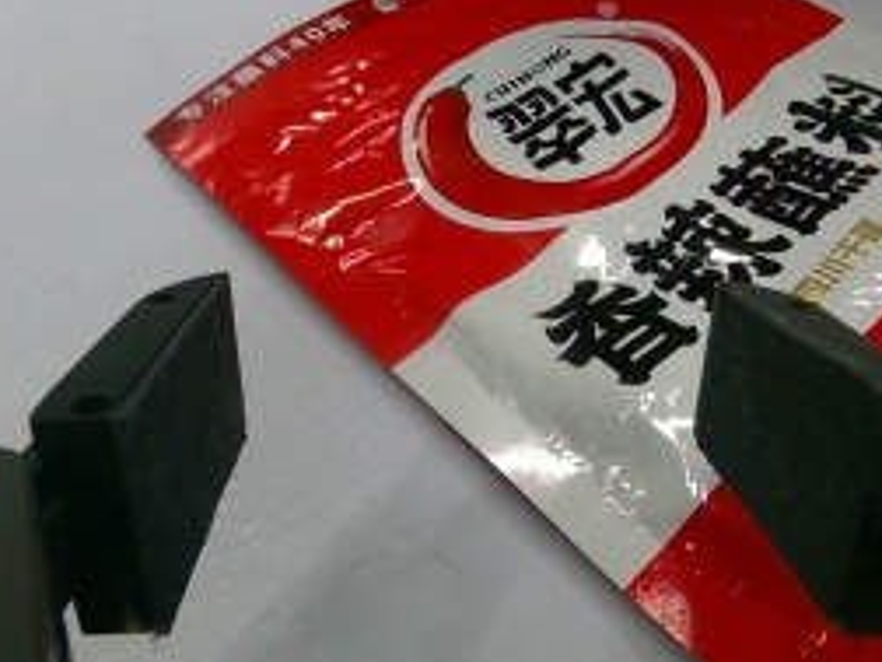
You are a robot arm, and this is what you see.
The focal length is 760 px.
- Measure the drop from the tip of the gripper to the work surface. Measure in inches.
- 1.7 inches
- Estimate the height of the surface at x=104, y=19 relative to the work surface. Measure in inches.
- 0.0 inches
